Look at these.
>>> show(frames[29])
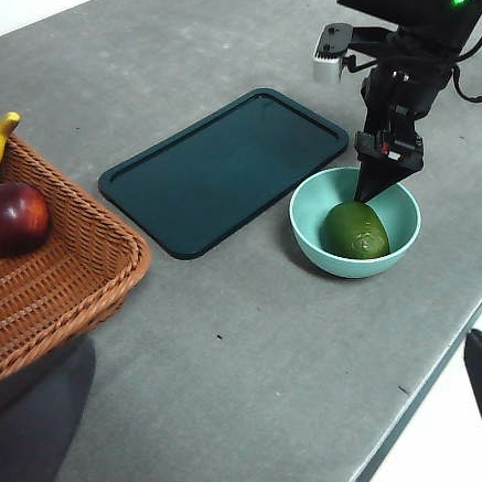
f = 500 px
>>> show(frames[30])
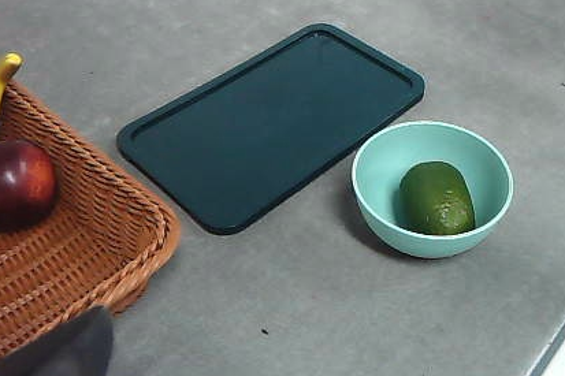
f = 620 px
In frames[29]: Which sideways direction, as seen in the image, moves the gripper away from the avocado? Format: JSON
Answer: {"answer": "left"}
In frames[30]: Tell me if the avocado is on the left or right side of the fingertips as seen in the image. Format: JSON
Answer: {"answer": "right"}
